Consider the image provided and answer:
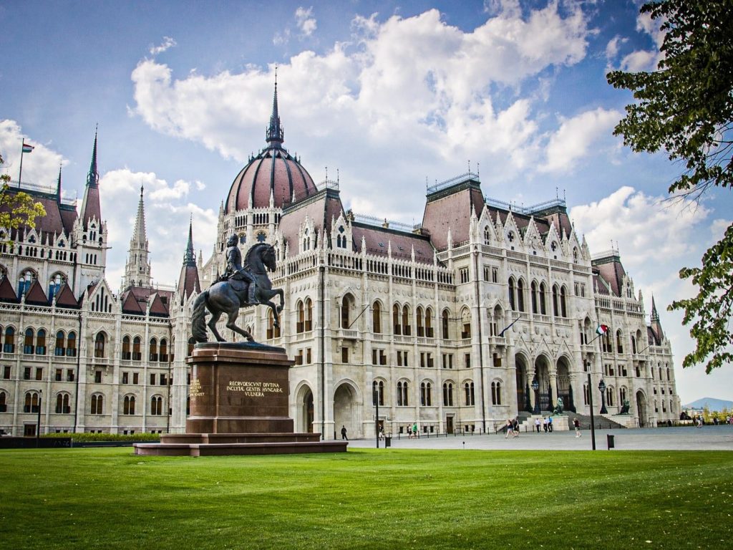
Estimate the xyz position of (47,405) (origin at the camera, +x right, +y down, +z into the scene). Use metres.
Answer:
(-33.77, 13.83, 79.62)

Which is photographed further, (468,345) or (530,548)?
(468,345)

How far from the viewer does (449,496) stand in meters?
15.6

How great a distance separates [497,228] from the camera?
79188mm

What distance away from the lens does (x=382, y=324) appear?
72250mm

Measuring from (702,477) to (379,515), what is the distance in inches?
365

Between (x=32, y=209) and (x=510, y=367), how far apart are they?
56878mm

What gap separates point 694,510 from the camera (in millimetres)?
13156

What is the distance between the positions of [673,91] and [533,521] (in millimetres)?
9252

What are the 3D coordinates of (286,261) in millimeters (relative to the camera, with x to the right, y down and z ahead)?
(-7781, -1361, 73312)

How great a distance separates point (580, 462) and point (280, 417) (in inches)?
558

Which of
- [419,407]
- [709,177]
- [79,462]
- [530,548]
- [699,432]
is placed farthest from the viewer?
[419,407]

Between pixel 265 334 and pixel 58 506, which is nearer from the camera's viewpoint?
pixel 58 506

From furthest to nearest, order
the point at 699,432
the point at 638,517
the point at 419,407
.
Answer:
the point at 419,407, the point at 699,432, the point at 638,517

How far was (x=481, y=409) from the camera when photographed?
73.5 meters

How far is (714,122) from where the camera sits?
1495 cm

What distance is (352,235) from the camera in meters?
73.9

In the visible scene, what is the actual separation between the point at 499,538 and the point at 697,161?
9.18 metres

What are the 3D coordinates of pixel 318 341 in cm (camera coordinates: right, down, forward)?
(-432, 599, 6725)

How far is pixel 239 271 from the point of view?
35.6m

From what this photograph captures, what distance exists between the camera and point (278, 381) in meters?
34.0

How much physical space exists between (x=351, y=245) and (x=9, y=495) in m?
56.9

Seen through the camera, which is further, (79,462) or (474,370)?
(474,370)
